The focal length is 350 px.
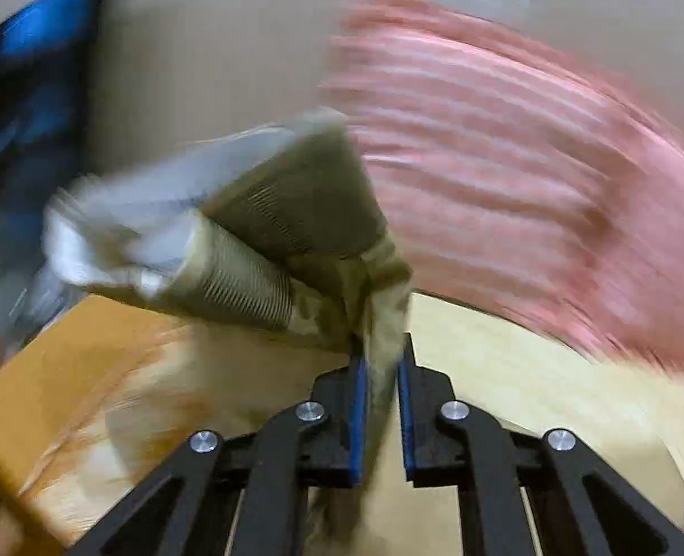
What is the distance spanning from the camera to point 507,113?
1.375 ft

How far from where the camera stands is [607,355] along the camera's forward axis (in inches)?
16.27

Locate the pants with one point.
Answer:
(295, 241)

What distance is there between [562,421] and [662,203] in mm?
409

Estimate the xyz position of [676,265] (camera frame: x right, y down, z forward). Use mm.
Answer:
(538, -11, 364)

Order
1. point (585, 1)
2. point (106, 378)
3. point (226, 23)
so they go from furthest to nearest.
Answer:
1. point (226, 23)
2. point (585, 1)
3. point (106, 378)

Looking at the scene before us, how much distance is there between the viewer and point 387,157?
0.471 metres

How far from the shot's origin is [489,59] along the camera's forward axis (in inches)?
16.45

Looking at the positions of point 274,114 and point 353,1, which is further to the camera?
point 274,114

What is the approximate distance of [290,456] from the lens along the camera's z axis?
0.064 m

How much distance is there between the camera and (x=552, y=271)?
45.0 centimetres

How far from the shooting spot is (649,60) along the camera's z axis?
0.353 metres

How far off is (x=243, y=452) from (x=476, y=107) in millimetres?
504

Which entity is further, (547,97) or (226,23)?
(226,23)

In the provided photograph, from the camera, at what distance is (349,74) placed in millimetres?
526

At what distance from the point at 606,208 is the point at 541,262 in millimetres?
191

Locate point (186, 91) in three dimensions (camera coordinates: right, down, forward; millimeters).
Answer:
(-346, -386, 610)

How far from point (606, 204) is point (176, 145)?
87.0 centimetres
